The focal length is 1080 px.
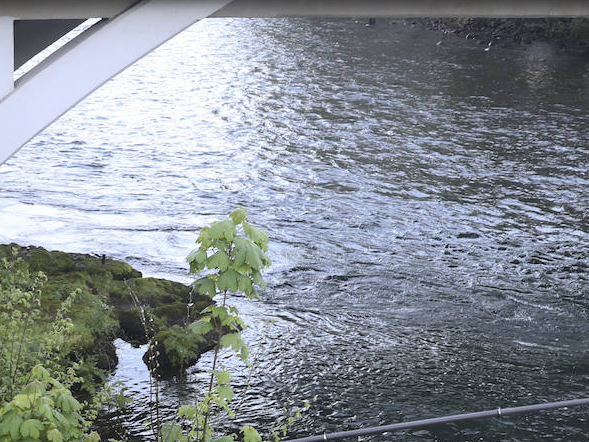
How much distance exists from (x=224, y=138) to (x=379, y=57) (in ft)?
39.6

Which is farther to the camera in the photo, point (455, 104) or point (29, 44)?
point (455, 104)

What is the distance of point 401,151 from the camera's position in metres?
22.4

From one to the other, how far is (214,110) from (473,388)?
52.8ft

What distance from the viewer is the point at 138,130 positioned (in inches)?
956

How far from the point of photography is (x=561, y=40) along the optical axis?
1467 inches

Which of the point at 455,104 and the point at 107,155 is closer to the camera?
the point at 107,155

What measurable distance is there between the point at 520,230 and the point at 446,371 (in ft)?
19.6

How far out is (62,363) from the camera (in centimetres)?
1029

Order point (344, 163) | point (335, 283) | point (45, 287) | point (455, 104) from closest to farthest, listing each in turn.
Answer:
point (45, 287) → point (335, 283) → point (344, 163) → point (455, 104)

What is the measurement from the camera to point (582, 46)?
3627 centimetres

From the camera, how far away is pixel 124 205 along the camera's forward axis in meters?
18.3

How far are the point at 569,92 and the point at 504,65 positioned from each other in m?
4.15

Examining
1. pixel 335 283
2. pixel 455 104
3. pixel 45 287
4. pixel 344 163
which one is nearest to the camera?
pixel 45 287

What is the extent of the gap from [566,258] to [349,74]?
15873 millimetres

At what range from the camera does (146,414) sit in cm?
1061

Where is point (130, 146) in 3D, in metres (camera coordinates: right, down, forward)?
(-3.44, -1.56, 22.73)

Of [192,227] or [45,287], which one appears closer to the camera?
[45,287]

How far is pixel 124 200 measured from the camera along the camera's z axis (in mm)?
18613

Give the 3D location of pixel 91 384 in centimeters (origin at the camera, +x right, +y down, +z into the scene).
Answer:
(-196, 157, 1027)

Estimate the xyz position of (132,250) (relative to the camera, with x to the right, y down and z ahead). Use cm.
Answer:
(-237, 43, 1574)

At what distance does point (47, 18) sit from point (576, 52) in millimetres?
25841

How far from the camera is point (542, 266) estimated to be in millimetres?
16070
